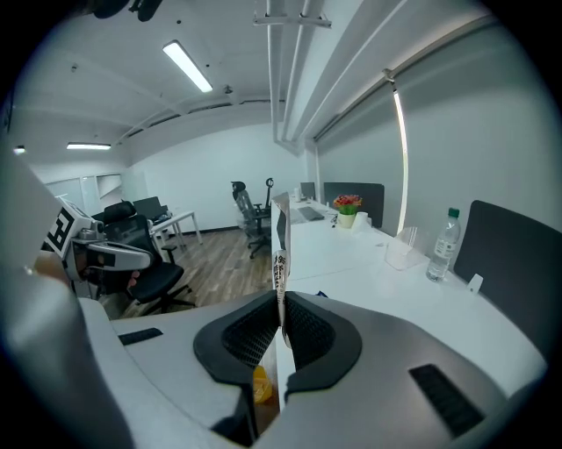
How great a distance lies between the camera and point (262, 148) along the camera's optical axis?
2833 mm

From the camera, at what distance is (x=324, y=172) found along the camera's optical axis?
2.036 meters

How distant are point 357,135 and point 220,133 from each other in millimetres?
3043

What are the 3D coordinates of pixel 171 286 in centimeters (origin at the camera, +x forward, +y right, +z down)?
(90.0, -94.5, 50.7)

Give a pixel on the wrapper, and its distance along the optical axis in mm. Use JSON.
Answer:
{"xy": [279, 262], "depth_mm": 119}

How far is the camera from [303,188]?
2.121 meters

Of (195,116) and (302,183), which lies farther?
(195,116)

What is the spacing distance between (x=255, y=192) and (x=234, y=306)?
10.569 ft

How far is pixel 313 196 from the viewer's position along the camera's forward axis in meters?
1.711

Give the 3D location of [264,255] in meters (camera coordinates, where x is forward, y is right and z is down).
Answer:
(2.045, -0.258, 0.439)

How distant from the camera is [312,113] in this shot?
1.487 meters

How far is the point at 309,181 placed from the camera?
2349mm

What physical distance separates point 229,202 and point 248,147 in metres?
1.393

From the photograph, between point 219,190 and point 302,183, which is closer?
point 302,183

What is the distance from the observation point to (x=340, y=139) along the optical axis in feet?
4.365

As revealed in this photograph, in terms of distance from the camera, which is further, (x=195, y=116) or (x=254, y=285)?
(x=195, y=116)

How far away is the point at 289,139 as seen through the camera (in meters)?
2.791

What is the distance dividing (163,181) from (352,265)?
14.429 ft
